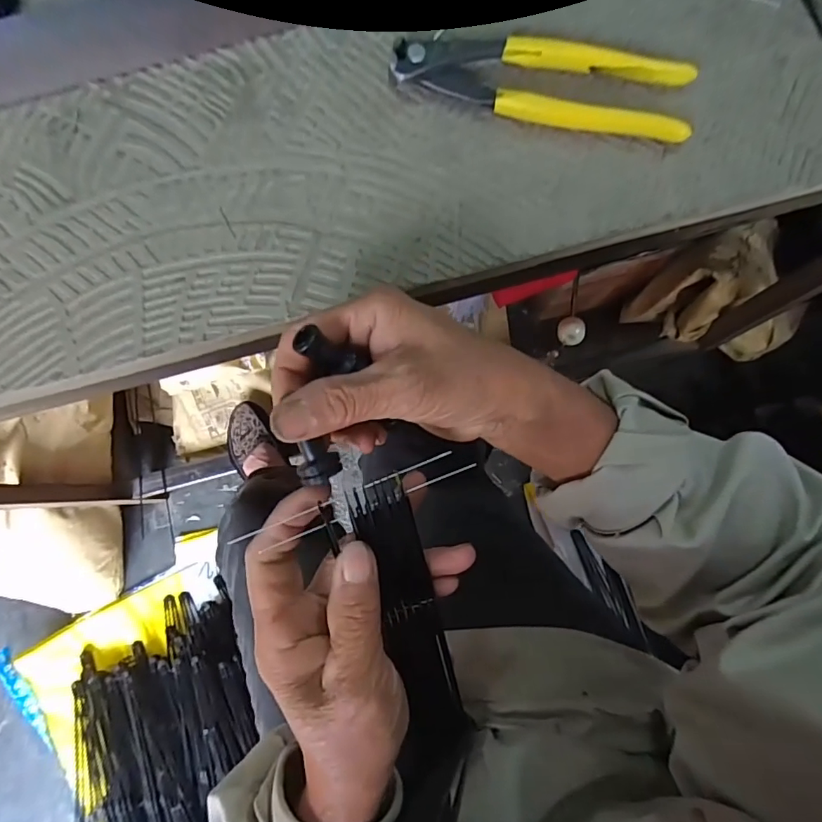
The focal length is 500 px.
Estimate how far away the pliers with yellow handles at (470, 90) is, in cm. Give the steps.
Opposite edges: (388, 74), (689, 123)
Real size ≈ 16.9 cm
Size in the image = √((689 - 388)² + (123 - 74)²) = 305 px
Distance from the camera = focal length · real size / size in the image = 500 · 16.9 / 305 = 27.7 cm
